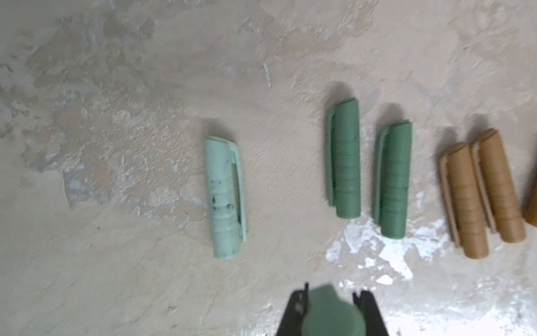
The spot at pixel (531, 104) sits 16 cm from the camera.
The spot at pixel (199, 244) sits 20 cm from the camera.
The spot at pixel (448, 3) sits 16 cm from the camera.
The spot at pixel (520, 244) sits 18 cm from the camera.
